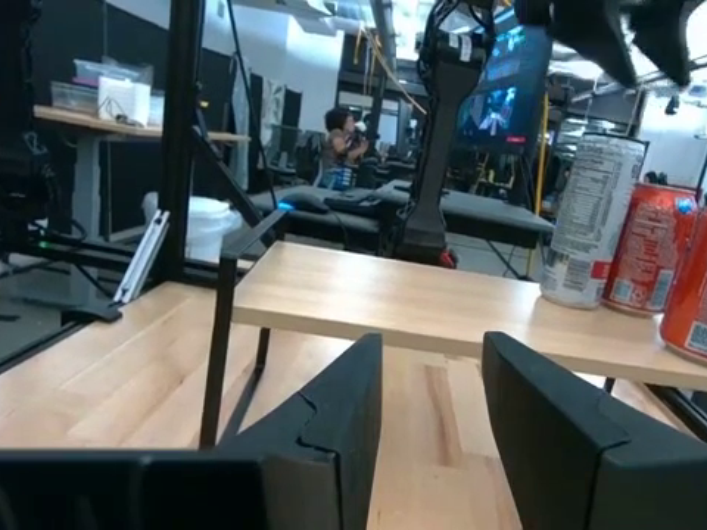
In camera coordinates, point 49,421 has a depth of 40.0cm.
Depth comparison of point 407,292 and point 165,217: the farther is point 165,217.
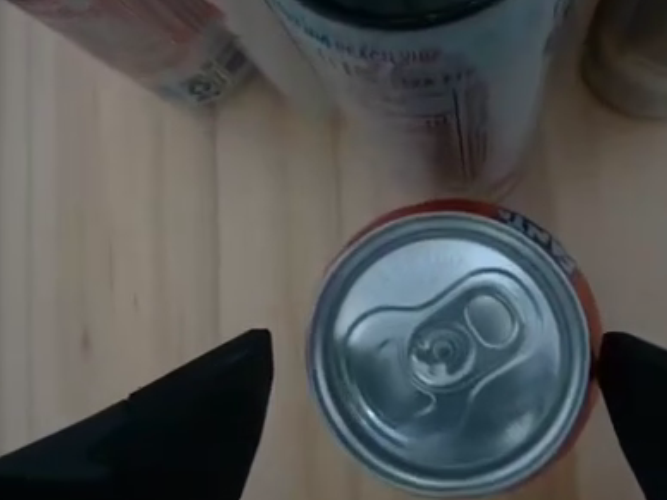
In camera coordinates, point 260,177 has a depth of 24.4cm.
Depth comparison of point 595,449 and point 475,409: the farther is point 595,449.
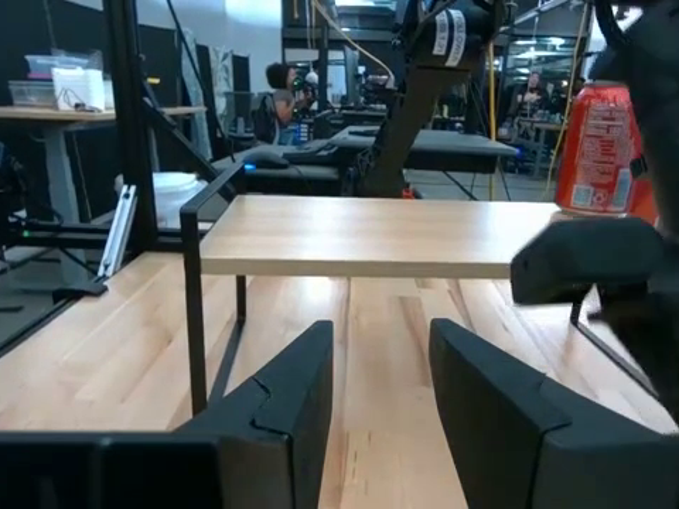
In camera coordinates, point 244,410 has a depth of 6.3cm.
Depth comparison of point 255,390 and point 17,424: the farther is point 17,424.
